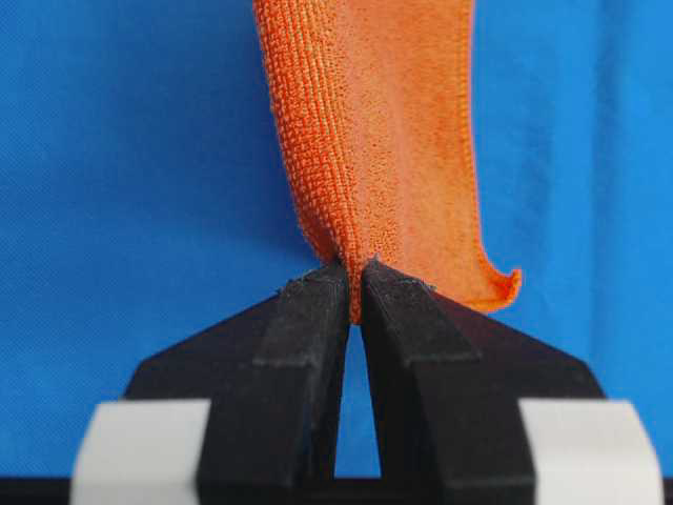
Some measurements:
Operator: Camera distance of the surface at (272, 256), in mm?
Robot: 286
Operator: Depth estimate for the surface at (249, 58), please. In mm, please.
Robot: 283
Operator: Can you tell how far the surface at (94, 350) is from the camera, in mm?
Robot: 284
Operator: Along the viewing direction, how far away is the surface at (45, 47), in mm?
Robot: 282
